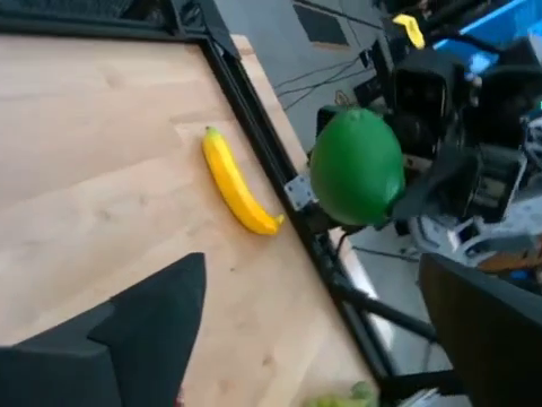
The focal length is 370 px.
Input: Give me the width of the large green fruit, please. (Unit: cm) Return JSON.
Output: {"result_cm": 6.2}
